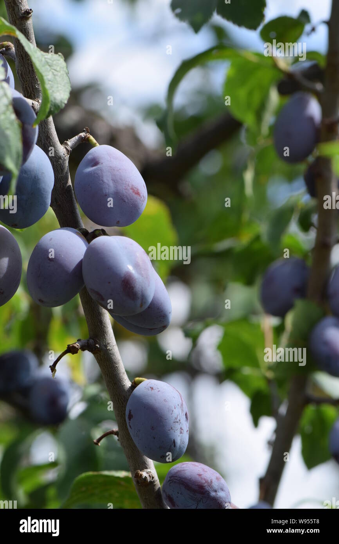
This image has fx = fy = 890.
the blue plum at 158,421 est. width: 3.0 cm
